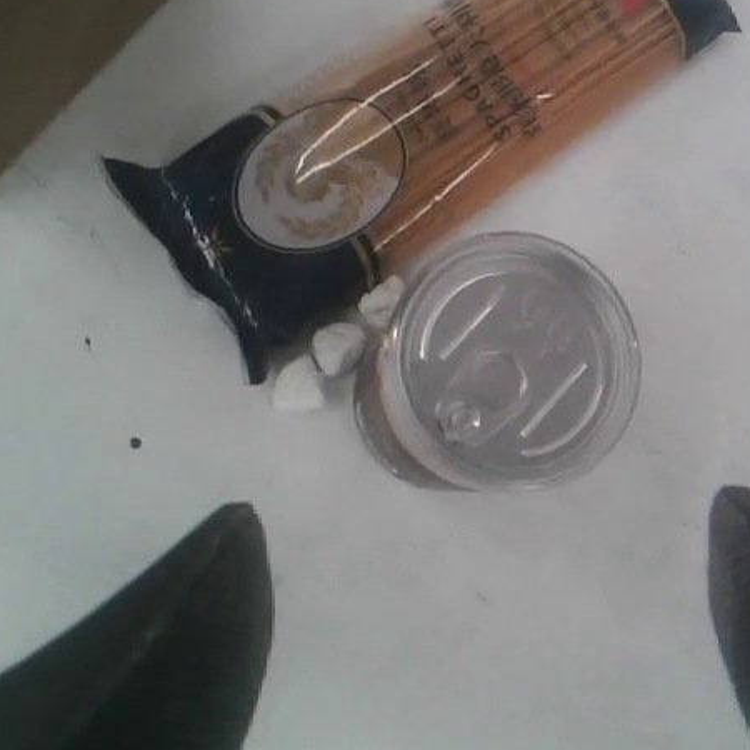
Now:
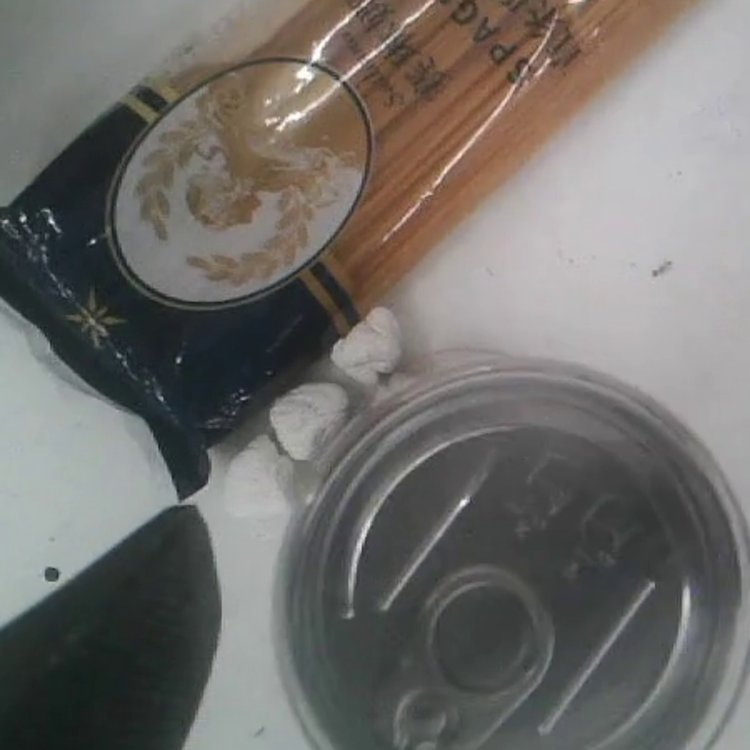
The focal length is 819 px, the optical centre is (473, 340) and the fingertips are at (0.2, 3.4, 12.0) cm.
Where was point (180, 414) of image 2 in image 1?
[259, 321]
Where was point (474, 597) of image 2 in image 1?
[490, 361]
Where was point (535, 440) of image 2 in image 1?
[525, 281]
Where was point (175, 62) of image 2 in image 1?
[287, 94]
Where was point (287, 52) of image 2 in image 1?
[362, 96]
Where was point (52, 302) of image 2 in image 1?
[187, 232]
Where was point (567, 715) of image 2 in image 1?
[536, 428]
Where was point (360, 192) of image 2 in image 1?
[395, 192]
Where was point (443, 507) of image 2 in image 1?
[476, 312]
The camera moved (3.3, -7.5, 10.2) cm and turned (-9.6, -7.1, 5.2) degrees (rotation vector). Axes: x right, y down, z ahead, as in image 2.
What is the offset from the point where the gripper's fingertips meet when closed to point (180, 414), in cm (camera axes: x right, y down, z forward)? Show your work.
Same point in image 1: (259, 321)
Lens distortion: small
Corrected for the turn = (259, 321) rotated by (9.6, 7.1, -5.2) degrees = (355, 199)
Parallax in y = 199 − 414 = -215 px
Pixels from centre = 199 − 340 = -141 px
Depth = (focal length × move down − pixels from centre × move ahead) ÷ parallax = (819 × (-7.5) − (-141) × 10.2) ÷ (-215) = (-6142.5 − (-1438.2)) ÷ (-215) = -4704.3 ÷ (-215) = 21.9 cm
Right of the camera = (x − centre x) × depth ÷ focal length = (180 − 473) × 21.9 ÷ 819 = -7.8 cm
Down from the camera = (y − centre y) × depth ÷ focal length = (414 − 340) × 21.9 ÷ 819 = 2.0 cm
Offset = (right, down, depth) − fingertips = (-7.8, 2.0, 21.9) − (0.2, 3.4, 12.0) = (-8.0, -1.4, 9.9) cm
Is that point where the fingertips would close? no
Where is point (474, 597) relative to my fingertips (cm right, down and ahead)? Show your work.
Same point in image 1: (490, 361)
Lens distortion: small
Corrected for the turn = (490, 361) rotated by (9.6, 7.1, -5.2) degrees = (589, 216)
Parallax in y = 216 − 597 = -381 px
Pixels from centre = 216 − 340 = -124 px
Depth = (focal length × move down − pixels from centre × move ahead) ÷ parallax = (819 × (-7.5) − (-124) × 10.2) ÷ (-381) = (-6142.5 − (-1264.8)) ÷ (-381) = -4877.7 ÷ (-381) = 12.8 cm
Right of the camera = (x − centre x) × depth ÷ focal length = (474 − 473) × 12.8 ÷ 819 = 0.0 cm
Down from the camera = (y − centre y) × depth ÷ focal length = (597 − 340) × 12.8 ÷ 819 = 4.0 cm
Offset = (right, down, depth) − fingertips = (0.0, 4.0, 12.8) − (0.2, 3.4, 12.0) = (-0.2, 0.6, 0.8) cm
Is that point where the fingertips would close? maybe
